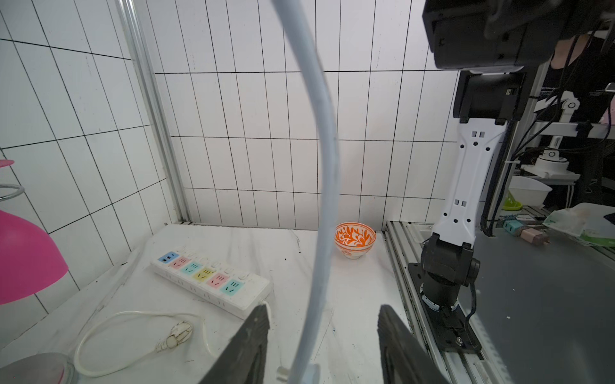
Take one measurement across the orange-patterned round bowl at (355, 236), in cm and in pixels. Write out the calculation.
Real span ≈ 10.0 cm
Opposite edges: (353, 259), (357, 222)
Span in pixels = √((357 - 353)² + (259 - 222)²) = 37 px
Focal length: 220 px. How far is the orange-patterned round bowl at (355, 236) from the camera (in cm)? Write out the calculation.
Depth = focal length × real span / span in pixels = 220 × 10.0 / 37 = 59.5 cm
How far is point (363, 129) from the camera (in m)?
0.604
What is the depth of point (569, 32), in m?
0.137
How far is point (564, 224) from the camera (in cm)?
59.3
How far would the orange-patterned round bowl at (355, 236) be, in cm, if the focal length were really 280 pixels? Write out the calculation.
Depth = focal length × real span / span in pixels = 280 × 10.0 / 37 = 75.7 cm
